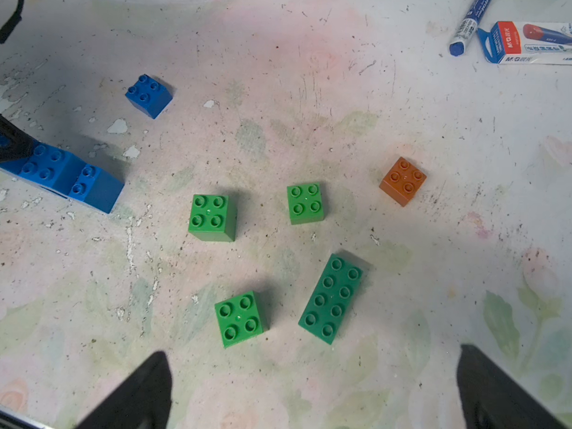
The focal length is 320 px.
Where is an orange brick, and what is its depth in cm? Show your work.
Location: (404, 180)
Edge pixels: (391, 197), (415, 166)
Size in the image = √((415 - 391)² + (197 - 166)²) = 39 px
Real size ≈ 3.6 cm
Depth = focal length · real size / size in the image = 320 · 3.6 / 39 = 29.5 cm
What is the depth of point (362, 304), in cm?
28.5
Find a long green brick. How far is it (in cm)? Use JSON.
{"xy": [330, 299], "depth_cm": 26.8}
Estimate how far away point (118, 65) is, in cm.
37.4
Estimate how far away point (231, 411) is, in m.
0.257
